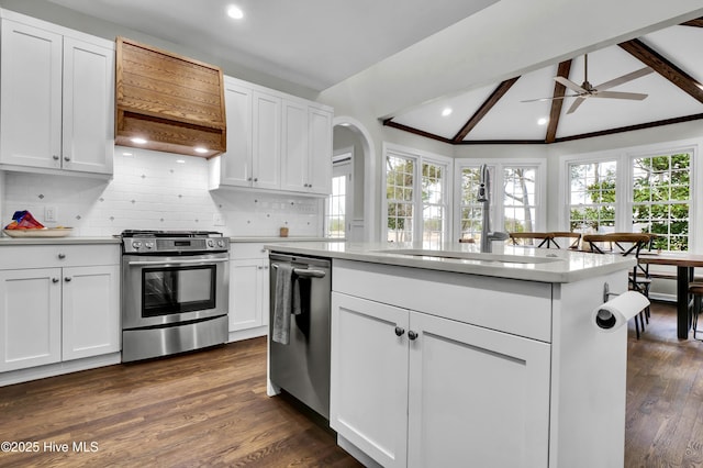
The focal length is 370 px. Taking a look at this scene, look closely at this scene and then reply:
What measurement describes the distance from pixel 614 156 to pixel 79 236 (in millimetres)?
7067

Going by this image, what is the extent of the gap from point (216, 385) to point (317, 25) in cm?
280

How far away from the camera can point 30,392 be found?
226 centimetres

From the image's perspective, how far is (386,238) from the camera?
557cm

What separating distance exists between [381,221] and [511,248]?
351cm

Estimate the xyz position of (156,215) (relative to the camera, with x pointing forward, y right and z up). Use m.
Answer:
(3.36, -1.76, 0.16)

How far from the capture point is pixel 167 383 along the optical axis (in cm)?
240

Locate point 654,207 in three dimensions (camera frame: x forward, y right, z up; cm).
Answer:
(555, 451, 40)

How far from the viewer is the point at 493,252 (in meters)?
1.67

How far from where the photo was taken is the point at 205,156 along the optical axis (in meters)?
3.59

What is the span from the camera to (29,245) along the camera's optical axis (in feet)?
7.79

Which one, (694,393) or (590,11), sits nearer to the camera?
(694,393)

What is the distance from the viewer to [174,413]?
6.59 feet

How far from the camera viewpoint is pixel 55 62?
258cm

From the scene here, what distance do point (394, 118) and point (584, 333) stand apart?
494 centimetres

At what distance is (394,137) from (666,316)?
161 inches

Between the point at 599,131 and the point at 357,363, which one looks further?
the point at 599,131

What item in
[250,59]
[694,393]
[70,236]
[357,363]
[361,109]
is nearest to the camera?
[357,363]

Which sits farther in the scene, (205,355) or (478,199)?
(205,355)

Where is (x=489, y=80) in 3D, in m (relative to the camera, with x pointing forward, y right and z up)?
(3.83, 1.42, 1.58)

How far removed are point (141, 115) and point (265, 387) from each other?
226 centimetres

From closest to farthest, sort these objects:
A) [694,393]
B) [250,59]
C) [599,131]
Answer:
[694,393] < [250,59] < [599,131]

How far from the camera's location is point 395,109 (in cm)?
489
